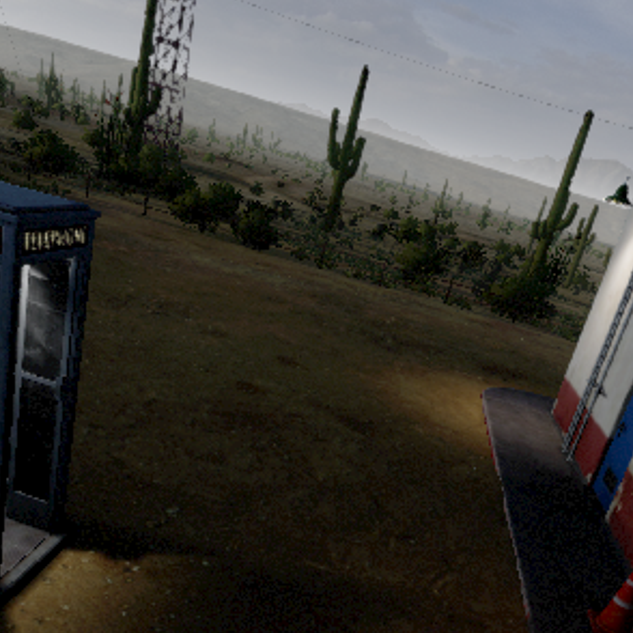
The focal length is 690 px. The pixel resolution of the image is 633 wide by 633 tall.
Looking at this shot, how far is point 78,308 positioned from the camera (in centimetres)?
510

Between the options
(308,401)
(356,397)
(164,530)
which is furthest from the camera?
(356,397)

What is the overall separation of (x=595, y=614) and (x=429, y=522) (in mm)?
1988

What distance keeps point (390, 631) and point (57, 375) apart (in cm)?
330

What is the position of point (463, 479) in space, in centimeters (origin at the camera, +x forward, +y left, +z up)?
(908, -201, -223)

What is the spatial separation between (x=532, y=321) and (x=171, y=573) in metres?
23.1

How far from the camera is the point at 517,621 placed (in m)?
6.00

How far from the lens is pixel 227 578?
560 centimetres

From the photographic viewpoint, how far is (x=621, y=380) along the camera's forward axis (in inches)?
395

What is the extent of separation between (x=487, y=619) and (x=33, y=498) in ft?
13.4

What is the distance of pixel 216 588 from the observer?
5.41m

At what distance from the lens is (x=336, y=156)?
46580 millimetres

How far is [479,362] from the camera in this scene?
16.3 m

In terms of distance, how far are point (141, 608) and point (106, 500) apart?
5.29ft

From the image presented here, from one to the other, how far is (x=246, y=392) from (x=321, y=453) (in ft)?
6.94

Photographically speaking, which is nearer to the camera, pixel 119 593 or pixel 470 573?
pixel 119 593

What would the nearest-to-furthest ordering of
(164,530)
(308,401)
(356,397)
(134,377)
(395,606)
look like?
(395,606) → (164,530) → (134,377) → (308,401) → (356,397)

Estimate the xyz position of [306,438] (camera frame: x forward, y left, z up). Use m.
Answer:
(9.16, 0.13, -1.68)

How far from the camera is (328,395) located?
1122 cm

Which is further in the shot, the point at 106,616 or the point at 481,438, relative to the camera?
the point at 481,438

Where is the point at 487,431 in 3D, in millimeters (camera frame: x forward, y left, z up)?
(11485, -2905, -1995)

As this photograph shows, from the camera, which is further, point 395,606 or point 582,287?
point 582,287

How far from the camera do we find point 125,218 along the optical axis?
87.8 ft
